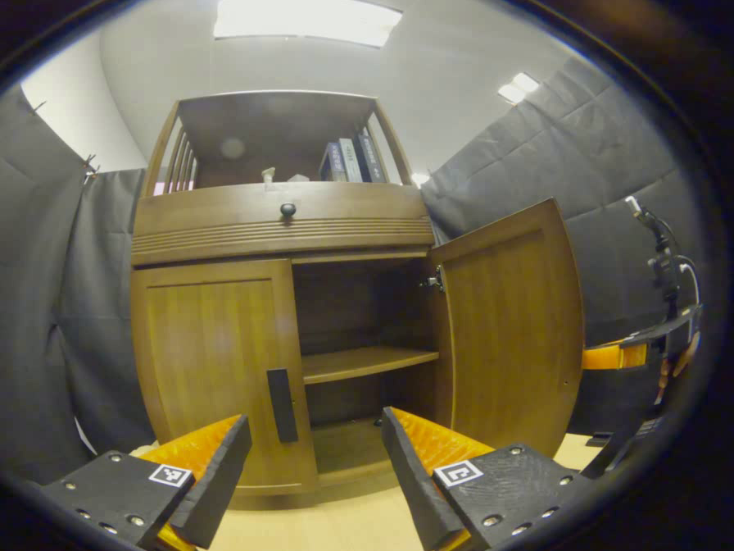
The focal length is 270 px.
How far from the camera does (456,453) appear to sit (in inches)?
3.22

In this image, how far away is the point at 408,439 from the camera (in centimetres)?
9.7

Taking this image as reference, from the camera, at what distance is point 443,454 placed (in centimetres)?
8.2

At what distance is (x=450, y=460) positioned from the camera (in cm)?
7.7

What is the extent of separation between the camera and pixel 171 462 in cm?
5.4

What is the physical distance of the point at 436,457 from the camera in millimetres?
80

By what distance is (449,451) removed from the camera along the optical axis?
84 millimetres

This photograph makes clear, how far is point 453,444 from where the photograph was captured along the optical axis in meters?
0.09
